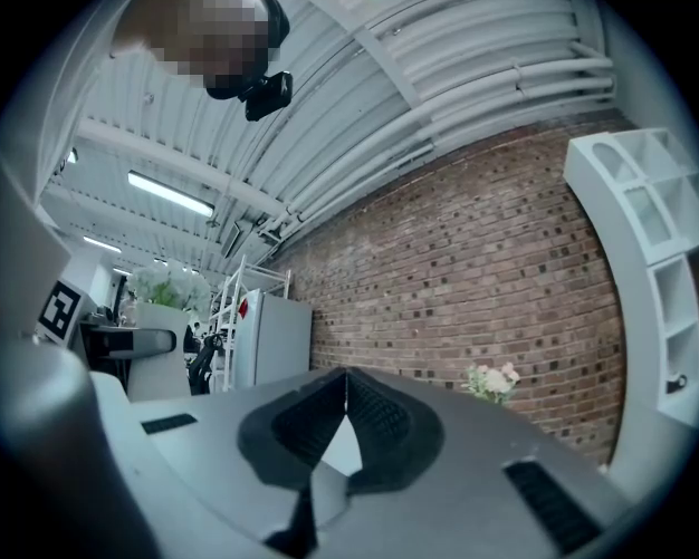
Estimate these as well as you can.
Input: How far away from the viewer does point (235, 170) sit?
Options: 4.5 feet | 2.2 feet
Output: 4.5 feet
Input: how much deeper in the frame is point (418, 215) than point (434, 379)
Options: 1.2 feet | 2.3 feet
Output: 1.2 feet
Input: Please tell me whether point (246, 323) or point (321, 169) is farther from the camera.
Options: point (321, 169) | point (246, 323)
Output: point (321, 169)
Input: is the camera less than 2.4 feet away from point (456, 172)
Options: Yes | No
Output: No
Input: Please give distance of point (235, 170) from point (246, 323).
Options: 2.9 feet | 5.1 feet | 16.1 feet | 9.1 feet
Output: 5.1 feet
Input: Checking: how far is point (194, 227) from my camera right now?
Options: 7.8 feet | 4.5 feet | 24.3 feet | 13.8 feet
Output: 7.8 feet
